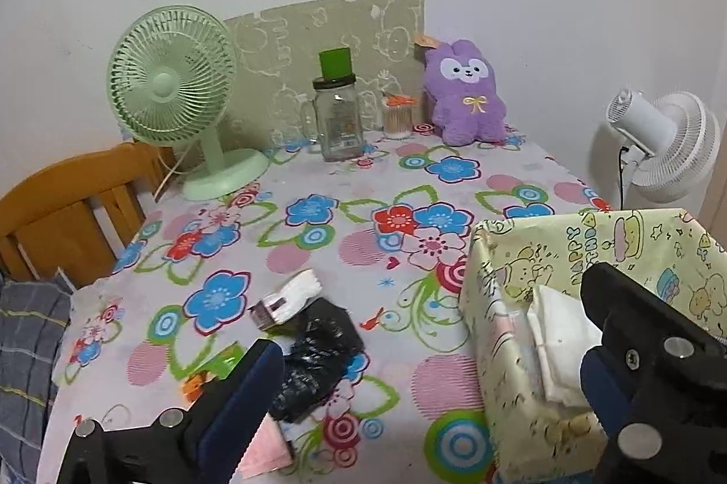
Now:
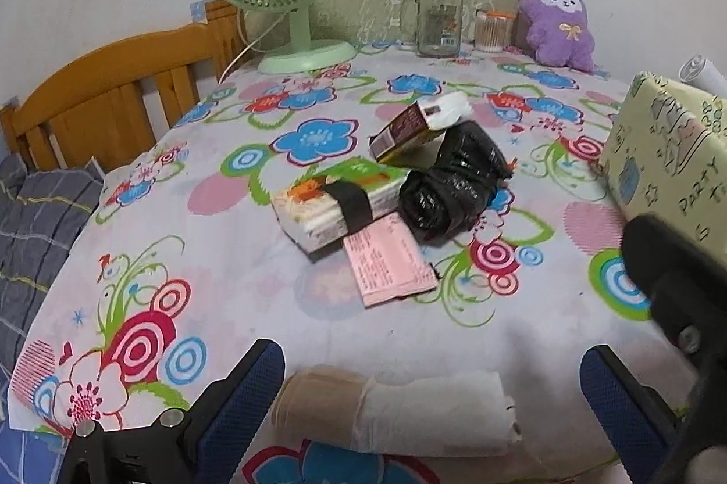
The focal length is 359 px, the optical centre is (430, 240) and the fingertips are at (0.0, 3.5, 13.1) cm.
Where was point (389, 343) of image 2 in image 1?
out of view
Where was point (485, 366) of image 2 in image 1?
out of view
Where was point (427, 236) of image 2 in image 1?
[286, 420]
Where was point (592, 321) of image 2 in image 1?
out of view
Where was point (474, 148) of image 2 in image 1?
[319, 331]
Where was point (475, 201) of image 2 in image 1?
[318, 388]
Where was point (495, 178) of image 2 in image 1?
[345, 351]
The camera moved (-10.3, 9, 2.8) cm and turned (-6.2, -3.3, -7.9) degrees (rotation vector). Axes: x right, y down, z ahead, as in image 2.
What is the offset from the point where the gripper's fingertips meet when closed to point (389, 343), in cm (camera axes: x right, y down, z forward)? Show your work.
Match in image 1: out of view, so can't triangulate
Depth by eye ~ 16.2 cm
Right of the camera ~ -1.9 cm
Down from the camera ~ 4.8 cm
From the fingertips = (right, down, depth) - fingertips = (-1.9, 4.8, 16.2) - (0.0, 3.5, 13.1) = (-1.9, 1.3, 3.1) cm
Between the fingers? no
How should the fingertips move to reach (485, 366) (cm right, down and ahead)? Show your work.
Match in image 1: out of view, so can't triangulate
Depth by eye ~ 15.4 cm
Right of the camera ~ 2.5 cm
Down from the camera ~ 5.7 cm
From the fingertips = (right, down, depth) - fingertips = (2.5, 5.7, 15.4) - (0.0, 3.5, 13.1) = (2.5, 2.2, 2.3) cm
Between the fingers? no
